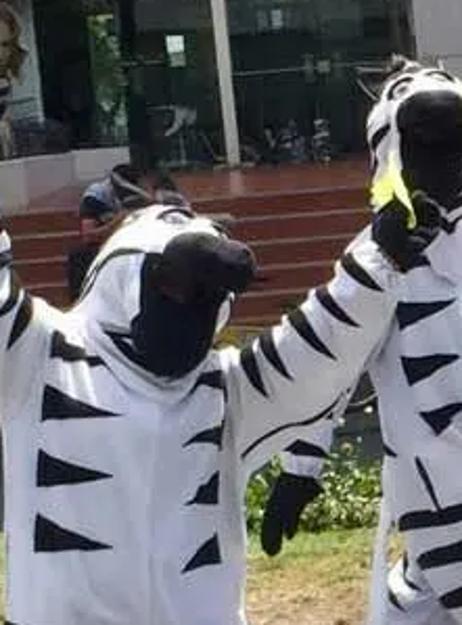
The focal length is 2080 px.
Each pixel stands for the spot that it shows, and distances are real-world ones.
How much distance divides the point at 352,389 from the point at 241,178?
17.7 m

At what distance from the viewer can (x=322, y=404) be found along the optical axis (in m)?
4.53

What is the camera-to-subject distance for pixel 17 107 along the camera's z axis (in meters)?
24.1

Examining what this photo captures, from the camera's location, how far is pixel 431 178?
17.1 feet

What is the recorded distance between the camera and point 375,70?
5.96m

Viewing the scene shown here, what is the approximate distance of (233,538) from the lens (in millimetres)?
4480

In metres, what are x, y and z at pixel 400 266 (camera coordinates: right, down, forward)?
(0.35, -0.09, 4.25)

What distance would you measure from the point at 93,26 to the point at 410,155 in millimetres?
19639

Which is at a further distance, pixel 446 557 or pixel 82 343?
pixel 446 557

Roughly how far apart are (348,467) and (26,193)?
42.5ft

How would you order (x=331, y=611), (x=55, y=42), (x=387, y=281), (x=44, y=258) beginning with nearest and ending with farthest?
(x=387, y=281) < (x=331, y=611) < (x=44, y=258) < (x=55, y=42)

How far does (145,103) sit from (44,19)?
61.2 inches

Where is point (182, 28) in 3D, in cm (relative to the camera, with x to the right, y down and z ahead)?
(-57, -338, 2472)

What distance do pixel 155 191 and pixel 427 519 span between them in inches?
73.0

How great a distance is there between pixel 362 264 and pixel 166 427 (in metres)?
0.53

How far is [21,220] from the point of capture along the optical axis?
63.4 feet

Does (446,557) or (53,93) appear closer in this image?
(446,557)

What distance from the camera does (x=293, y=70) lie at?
24932 mm

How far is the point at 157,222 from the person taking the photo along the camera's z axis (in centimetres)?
452

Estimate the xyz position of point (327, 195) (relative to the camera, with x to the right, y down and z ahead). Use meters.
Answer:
(0.89, -1.08, 19.27)

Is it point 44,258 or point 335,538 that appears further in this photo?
point 44,258

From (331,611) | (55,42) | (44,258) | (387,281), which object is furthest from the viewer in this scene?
(55,42)

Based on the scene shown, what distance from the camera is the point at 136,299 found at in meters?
4.39
